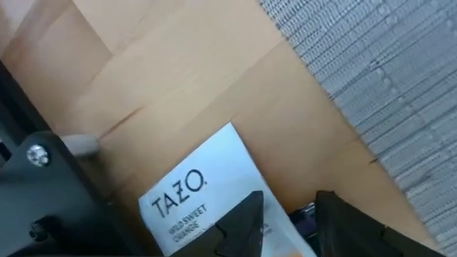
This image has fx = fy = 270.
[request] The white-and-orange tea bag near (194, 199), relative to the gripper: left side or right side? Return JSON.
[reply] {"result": "left"}
